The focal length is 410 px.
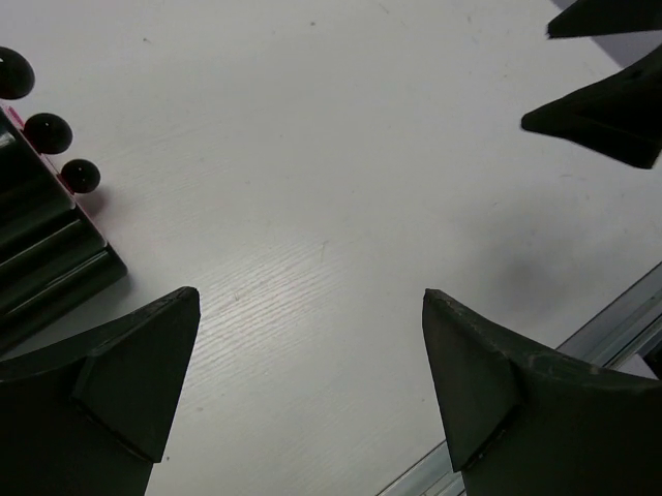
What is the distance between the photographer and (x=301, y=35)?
51.1 cm

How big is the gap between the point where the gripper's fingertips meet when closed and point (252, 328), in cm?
22.5

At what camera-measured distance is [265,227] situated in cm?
40.0

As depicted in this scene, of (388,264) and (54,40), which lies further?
(54,40)

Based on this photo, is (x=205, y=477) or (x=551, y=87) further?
(x=551, y=87)

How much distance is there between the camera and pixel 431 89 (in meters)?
0.511

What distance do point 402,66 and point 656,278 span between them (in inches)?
15.40

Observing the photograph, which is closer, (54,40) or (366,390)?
(366,390)

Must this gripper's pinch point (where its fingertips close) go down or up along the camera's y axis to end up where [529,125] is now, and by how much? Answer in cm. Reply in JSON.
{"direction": "up", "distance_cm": 10.1}

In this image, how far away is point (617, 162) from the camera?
1.690ft

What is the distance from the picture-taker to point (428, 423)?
35.5 cm

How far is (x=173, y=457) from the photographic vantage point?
314 mm

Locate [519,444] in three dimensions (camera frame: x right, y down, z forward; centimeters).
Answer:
(3.6, 3.6, 7.4)

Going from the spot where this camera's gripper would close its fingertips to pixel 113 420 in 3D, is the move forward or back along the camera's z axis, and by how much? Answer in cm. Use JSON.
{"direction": "back", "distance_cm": 5.8}

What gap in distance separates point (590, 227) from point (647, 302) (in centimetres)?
9.9

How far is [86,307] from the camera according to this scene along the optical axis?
1.133 feet

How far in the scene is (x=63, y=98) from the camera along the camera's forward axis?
41.9 centimetres

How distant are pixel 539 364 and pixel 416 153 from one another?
41.7cm

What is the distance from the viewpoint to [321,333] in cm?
37.0

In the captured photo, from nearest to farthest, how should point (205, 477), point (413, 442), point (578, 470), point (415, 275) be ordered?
point (578, 470)
point (205, 477)
point (413, 442)
point (415, 275)

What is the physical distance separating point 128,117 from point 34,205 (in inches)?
9.67

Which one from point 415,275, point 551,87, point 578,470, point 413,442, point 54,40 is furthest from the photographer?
point 551,87

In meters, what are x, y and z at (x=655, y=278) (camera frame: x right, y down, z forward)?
(0.379, 0.030, 0.458)

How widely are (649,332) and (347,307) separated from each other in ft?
1.072

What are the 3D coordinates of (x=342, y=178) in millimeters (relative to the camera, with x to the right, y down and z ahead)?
(21, -79, 438)

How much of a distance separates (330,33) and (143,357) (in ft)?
1.711

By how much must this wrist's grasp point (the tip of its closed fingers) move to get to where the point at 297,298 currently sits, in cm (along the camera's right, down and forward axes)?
(-1.9, 2.6, 22.9)
